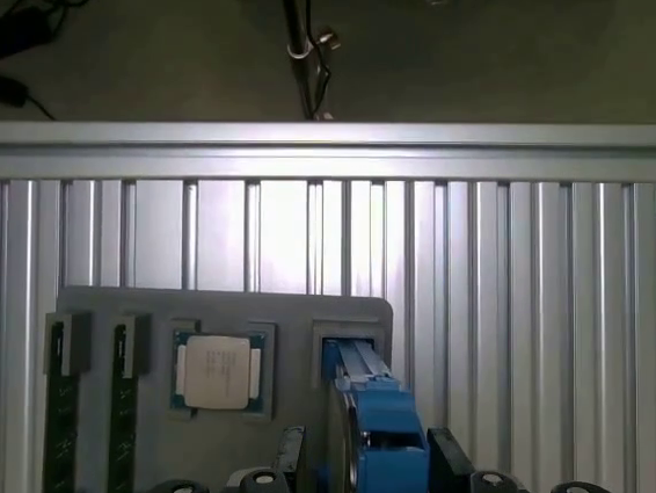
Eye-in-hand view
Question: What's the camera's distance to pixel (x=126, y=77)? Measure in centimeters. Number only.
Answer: 113.1

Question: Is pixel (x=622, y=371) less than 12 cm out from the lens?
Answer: No

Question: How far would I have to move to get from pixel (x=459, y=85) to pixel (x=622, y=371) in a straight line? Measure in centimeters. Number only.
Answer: 96.2

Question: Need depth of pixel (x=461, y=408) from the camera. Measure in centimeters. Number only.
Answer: 28.1

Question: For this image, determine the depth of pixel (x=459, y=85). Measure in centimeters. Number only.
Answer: 111.3

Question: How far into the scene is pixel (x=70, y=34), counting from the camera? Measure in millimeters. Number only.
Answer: 1139

